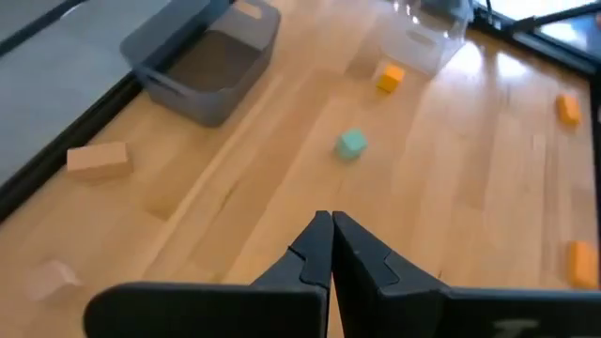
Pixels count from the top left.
How far does the camera sit from the teal block at [350, 144]? 429 mm
Depth comparison between the point at [544, 110] and the point at [154, 200]: which is farther? the point at [544, 110]
If you measured straight from the point at [81, 273] to the teal block at [350, 144] with a ruler, what would you get? 353 mm
What depth does the camera see the point at [377, 167] at? 452 mm
